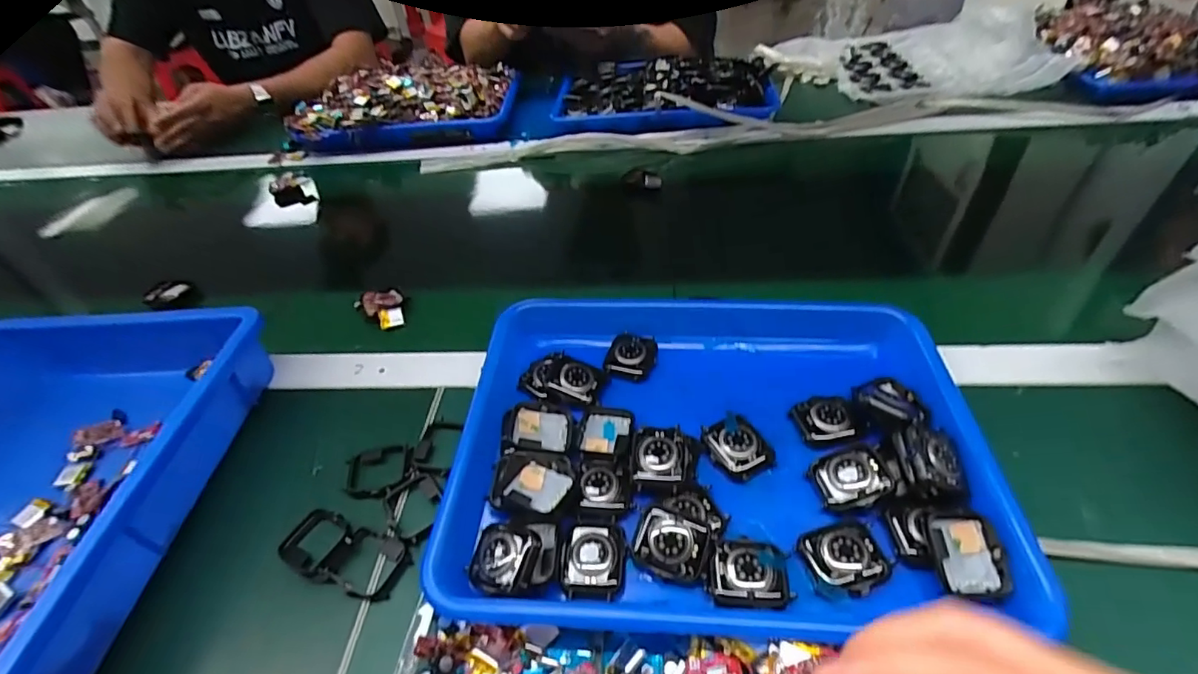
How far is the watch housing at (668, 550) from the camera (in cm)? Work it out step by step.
Opposite edges: (635, 533), (707, 562)
Physical span ≈ 4.5 cm
Span in pixels = √((707 - 635)² + (562 - 533)²) = 78 px
Focal length ≈ 530 px
Distance = focal length × physical span / span in pixels = 530 × 4.5 / 78 = 30.6 cm
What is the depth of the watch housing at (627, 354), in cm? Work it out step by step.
Opposite edges: (608, 349), (655, 363)
Physical span ≈ 3.9 cm
Span in pixels = √((655 - 608)² + (363 - 349)²) = 49 px
Distance = focal length × physical span / span in pixels = 530 × 3.9 / 49 = 42.2 cm
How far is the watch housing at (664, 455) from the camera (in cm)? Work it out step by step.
Opposite edges: (631, 459), (697, 459)
Physical span ≈ 4.3 cm
Span in pixels = 697 - 631 = 66 px
Distance = focal length × physical span / span in pixels = 530 × 4.3 / 66 = 34.5 cm
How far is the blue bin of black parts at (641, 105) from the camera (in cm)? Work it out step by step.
Opposite edges: (553, 106), (776, 90)
Physical span ≈ 34.5 cm
Span in pixels = √((776 - 553)² + (106 - 90)²) = 224 px
Distance = focal length × physical span / span in pixels = 530 × 34.5 / 224 = 81.6 cm
